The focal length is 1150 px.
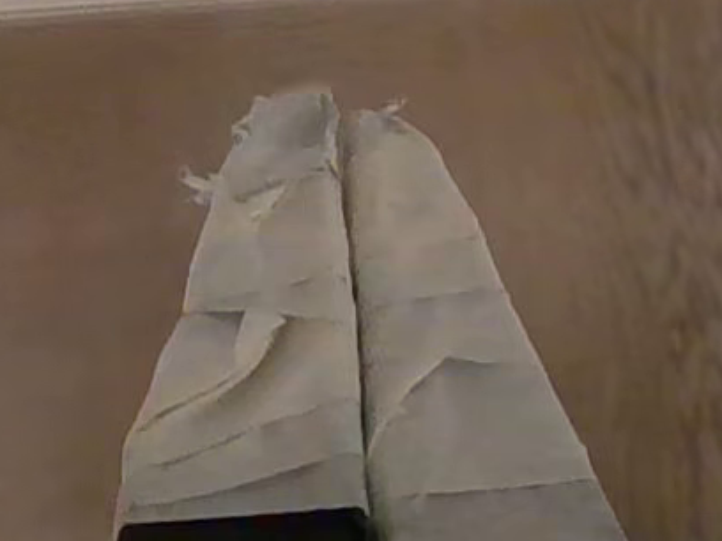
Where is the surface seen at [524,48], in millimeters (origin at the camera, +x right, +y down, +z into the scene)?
(92, -129, 674)

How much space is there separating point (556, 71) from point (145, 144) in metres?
0.24

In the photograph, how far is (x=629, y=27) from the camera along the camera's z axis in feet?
2.26

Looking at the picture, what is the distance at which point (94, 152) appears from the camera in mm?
614

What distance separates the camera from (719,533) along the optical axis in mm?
731

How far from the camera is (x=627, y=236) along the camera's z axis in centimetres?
70.0

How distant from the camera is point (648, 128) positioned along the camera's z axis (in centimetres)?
69.9

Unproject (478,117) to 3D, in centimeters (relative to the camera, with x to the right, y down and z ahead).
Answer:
(6.5, -8.9, 67.0)

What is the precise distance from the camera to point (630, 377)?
2.324 feet

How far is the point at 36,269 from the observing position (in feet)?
2.00

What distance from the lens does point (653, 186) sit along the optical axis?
702mm

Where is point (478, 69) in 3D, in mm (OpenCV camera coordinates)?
(65, -116, 668)

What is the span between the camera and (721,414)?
725 mm
